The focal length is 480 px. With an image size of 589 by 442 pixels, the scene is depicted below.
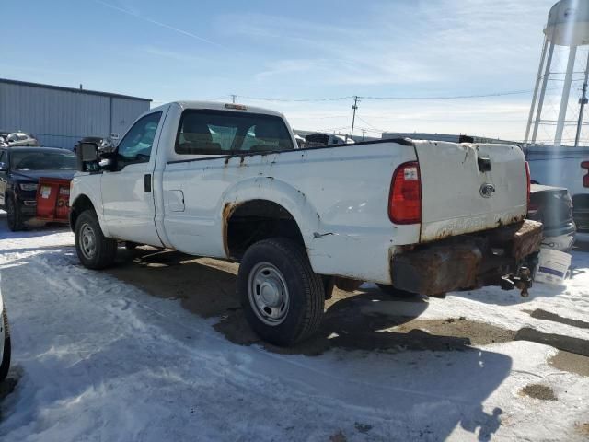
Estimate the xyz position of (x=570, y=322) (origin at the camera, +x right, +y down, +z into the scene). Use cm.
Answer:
(261, 96, 454)

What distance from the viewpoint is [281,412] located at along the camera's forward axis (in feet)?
9.41

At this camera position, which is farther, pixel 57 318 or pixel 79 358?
pixel 57 318

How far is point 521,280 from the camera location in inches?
146

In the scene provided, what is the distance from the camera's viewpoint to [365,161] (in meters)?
3.03

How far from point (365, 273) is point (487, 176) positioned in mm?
1272

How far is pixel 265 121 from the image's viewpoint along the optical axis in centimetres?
571

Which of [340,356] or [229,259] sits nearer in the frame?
[340,356]

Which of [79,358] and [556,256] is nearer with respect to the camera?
[79,358]

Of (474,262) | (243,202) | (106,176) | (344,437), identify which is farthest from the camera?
(106,176)

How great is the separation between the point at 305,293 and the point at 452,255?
1.07 metres

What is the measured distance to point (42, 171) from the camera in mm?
10266

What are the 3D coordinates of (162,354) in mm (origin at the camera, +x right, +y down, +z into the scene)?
(-1015, 1029, 3678)

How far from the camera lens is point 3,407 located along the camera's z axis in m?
2.94

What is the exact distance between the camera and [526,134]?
32.1m

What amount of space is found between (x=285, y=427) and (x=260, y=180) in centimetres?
180

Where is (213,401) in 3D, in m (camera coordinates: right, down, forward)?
(-0.51, 1.13, 2.99)

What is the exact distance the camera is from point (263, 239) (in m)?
4.06

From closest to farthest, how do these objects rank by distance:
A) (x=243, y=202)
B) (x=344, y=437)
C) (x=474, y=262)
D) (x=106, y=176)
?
(x=344, y=437) < (x=474, y=262) < (x=243, y=202) < (x=106, y=176)

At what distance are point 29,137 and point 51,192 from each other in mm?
21871

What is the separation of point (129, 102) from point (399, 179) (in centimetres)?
4060

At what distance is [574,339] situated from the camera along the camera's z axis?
406cm

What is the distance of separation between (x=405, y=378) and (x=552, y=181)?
833 centimetres
